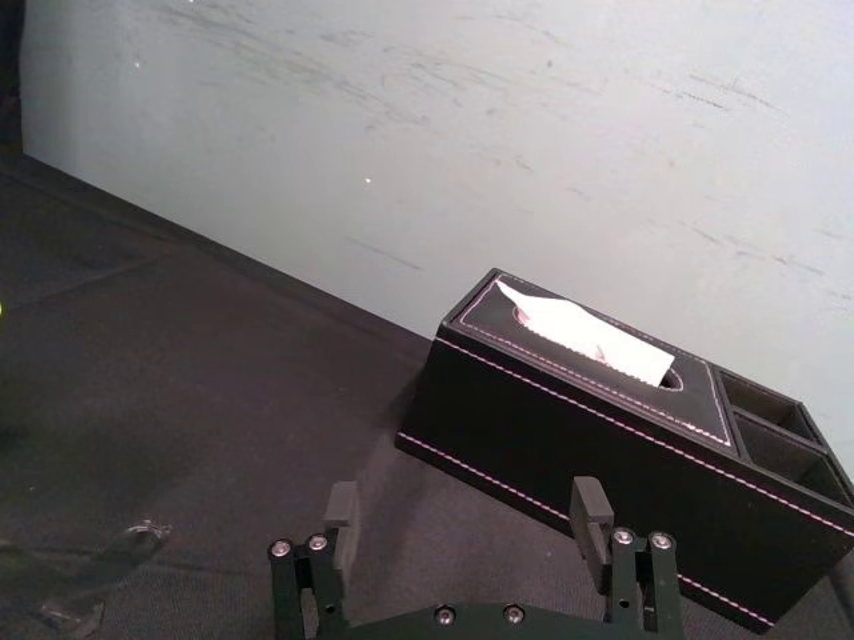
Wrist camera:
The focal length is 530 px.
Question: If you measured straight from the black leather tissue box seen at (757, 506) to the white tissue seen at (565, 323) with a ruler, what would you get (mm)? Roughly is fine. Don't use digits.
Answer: one hundred forty-five millimetres

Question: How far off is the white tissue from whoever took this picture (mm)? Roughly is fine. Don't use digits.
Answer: three hundred forty millimetres

